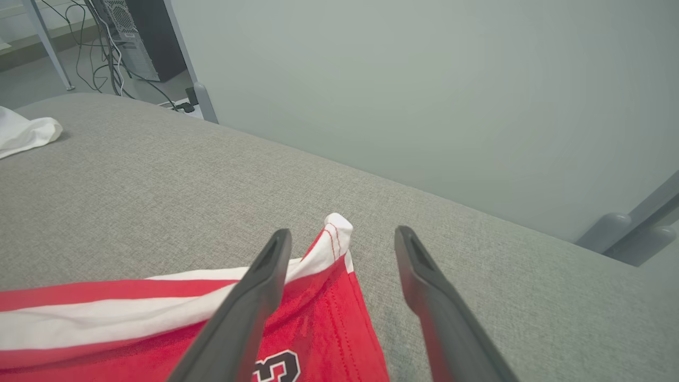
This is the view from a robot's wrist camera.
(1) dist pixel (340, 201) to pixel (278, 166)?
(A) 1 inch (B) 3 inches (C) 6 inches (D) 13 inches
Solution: (B)
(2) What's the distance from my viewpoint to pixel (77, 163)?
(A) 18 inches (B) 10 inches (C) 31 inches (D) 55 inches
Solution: (B)
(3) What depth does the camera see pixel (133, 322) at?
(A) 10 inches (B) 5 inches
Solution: (B)
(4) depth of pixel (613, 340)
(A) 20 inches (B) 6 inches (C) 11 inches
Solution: (B)
